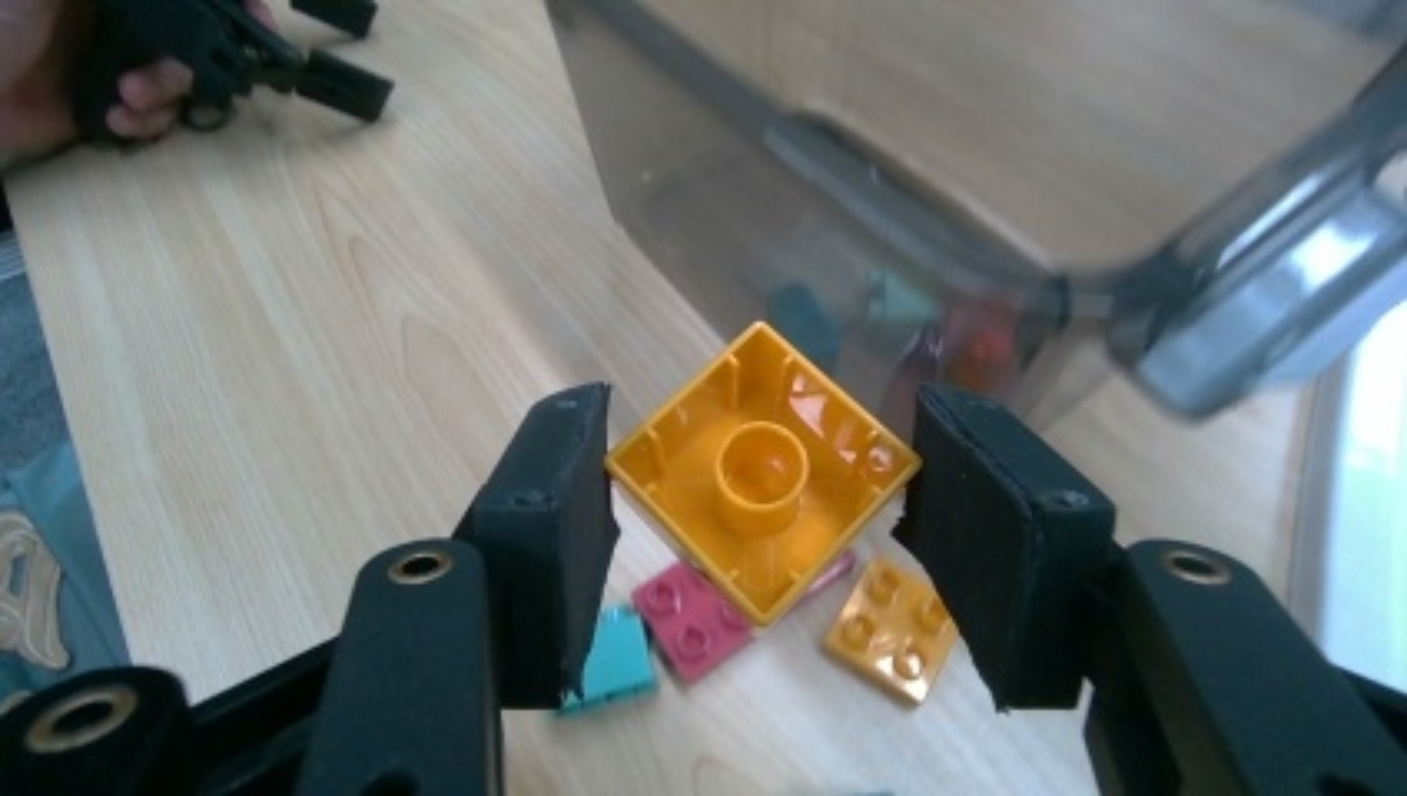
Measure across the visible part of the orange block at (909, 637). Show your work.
True size ≈ 3.1 cm
Edges: (847, 600), (944, 658)
Size in pixels = √((944 − 847)² + (658 − 600)²) = 113 px
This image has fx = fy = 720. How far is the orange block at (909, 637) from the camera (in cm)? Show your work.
Distance = focal length × true size ÷ size in pixels = 720 × 3.1 ÷ 113 = 19.8 cm
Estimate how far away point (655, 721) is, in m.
0.208
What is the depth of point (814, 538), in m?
0.097
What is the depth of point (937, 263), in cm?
12.8
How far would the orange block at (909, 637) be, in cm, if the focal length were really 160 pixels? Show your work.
Distance = focal length × true size ÷ size in pixels = 160 × 3.1 ÷ 113 = 4.4 cm
